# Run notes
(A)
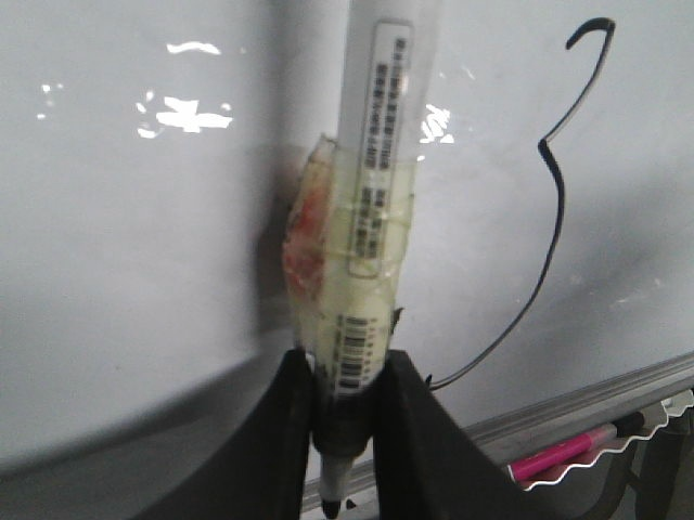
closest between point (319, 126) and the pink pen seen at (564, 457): Point (319, 126).
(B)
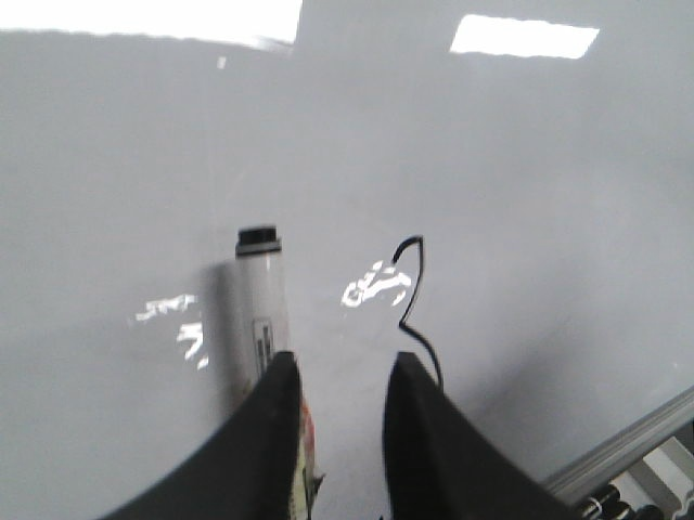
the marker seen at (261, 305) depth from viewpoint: 17.0 cm.
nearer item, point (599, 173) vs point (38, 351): Point (38, 351).
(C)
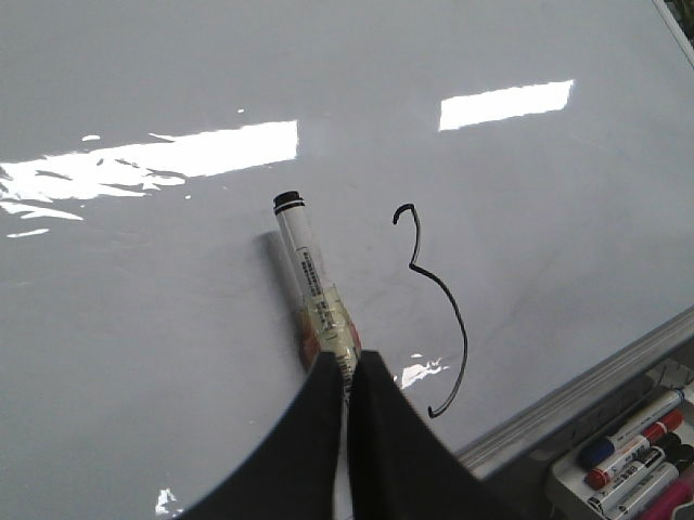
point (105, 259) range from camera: 22.9 cm.
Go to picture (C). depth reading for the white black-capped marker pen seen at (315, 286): 24.4 cm.
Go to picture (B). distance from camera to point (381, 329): 22.6 cm.
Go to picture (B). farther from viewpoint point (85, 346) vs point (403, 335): Point (403, 335).
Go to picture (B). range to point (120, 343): 16.9 cm.
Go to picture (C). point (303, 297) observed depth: 25.1 cm.
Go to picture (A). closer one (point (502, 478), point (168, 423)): Point (502, 478).
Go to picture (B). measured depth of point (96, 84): 16.6 cm.
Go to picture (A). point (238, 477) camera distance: 6.9 cm.
